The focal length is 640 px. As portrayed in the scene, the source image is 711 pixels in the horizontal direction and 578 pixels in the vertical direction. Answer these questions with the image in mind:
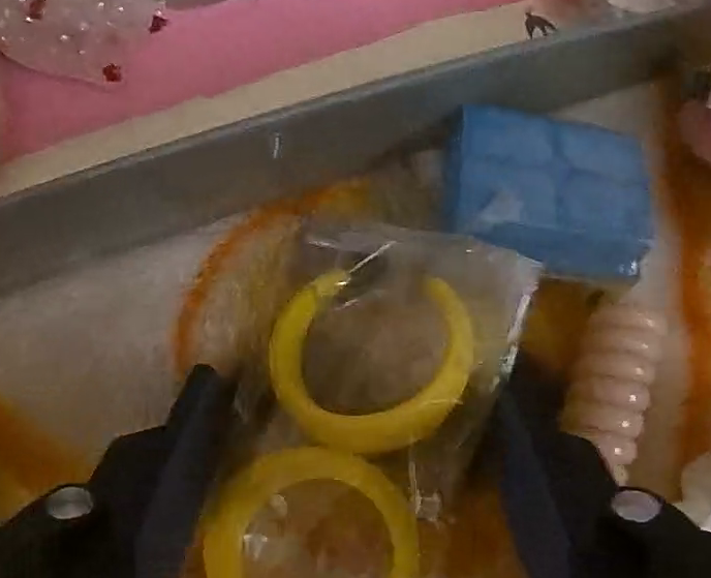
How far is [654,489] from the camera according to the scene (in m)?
0.119

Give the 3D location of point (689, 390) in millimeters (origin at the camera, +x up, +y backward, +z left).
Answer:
(-24, -128, -75)

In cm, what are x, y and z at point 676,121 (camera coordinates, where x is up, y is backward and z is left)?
(4.6, -16.0, -9.1)

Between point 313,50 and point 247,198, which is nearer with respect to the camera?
point 247,198

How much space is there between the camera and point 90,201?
0.103 meters

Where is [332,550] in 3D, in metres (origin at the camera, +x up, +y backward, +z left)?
(-0.047, -0.107, 0.004)

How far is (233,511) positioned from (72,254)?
0.058 m

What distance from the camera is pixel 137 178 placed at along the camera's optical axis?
103 mm

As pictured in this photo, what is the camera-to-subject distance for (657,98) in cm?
16.2

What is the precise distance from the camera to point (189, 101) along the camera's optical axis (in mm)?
142

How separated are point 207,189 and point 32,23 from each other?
59 millimetres

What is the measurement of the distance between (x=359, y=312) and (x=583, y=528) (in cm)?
5.6

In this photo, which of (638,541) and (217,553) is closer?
(638,541)

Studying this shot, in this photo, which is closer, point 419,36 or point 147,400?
point 147,400

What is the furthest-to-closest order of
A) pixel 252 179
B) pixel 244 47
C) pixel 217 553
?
pixel 244 47
pixel 252 179
pixel 217 553

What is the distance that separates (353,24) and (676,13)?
0.083m

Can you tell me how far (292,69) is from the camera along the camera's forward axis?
0.490 ft

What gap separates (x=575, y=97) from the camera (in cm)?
14.5

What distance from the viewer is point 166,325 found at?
125 millimetres

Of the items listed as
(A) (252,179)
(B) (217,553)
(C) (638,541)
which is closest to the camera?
(C) (638,541)

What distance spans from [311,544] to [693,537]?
0.064m

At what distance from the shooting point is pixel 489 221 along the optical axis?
0.119 meters
